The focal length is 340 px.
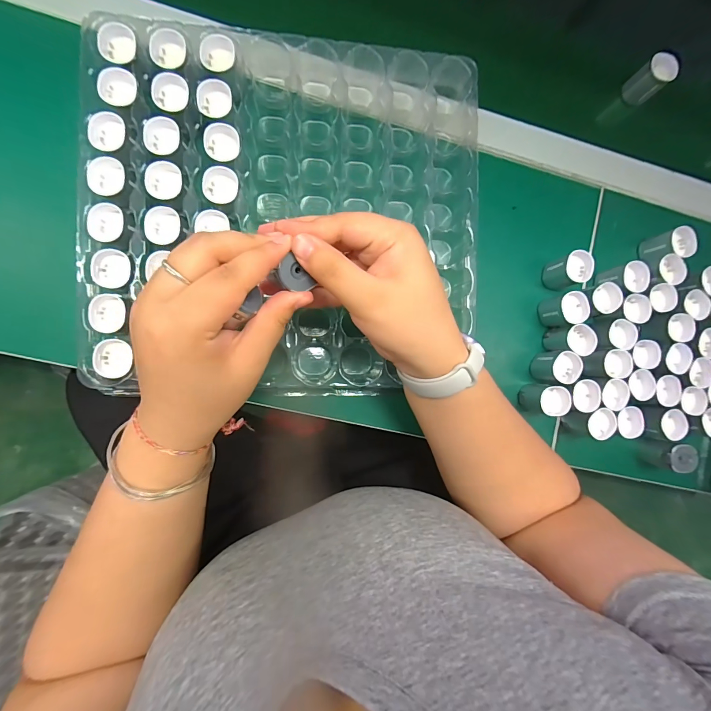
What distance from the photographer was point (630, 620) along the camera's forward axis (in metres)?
0.181

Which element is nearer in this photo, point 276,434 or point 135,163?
point 135,163

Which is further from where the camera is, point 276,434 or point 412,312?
point 276,434

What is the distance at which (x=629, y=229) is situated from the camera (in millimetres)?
371

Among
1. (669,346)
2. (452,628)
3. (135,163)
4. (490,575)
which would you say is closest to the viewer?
(452,628)

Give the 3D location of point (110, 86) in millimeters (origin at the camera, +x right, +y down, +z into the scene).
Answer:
(-198, -218, 276)

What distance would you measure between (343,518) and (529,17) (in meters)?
1.322

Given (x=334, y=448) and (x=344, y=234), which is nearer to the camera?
(x=344, y=234)

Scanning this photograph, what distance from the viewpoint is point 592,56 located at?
91.5 cm

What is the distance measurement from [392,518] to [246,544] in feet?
0.354

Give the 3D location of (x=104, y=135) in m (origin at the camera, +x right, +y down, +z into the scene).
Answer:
(-0.205, -0.179, 0.278)

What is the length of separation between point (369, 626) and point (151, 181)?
350 millimetres

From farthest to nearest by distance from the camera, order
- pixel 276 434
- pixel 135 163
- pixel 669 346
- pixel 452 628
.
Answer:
1. pixel 276 434
2. pixel 669 346
3. pixel 135 163
4. pixel 452 628

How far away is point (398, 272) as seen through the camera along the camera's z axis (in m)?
0.199

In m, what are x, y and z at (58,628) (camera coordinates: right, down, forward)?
(-0.195, 0.179, 0.224)

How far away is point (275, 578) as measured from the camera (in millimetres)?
212

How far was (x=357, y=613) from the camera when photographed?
0.607 feet

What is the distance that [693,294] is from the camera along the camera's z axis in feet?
1.117

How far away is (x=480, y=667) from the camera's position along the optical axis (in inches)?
6.11

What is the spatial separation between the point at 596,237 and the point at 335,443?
39.9 cm

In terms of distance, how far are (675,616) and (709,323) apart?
0.310m

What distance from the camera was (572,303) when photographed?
33.3cm

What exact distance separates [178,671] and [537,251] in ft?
1.445
